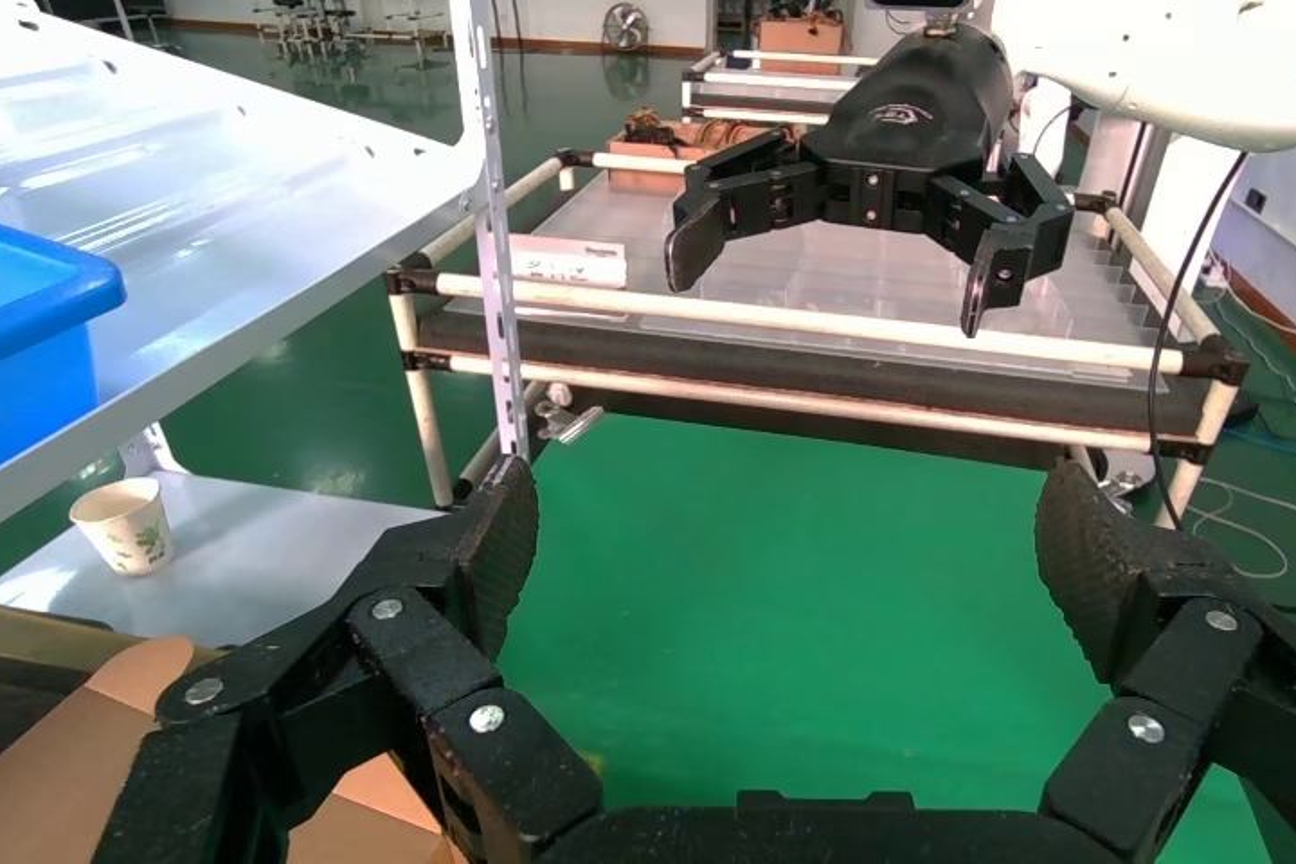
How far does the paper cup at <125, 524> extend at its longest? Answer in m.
Estimated 0.095m.

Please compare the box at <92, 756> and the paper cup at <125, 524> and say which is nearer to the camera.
The box, by the look of it.

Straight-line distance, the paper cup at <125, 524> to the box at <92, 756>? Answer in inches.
17.6in or so.

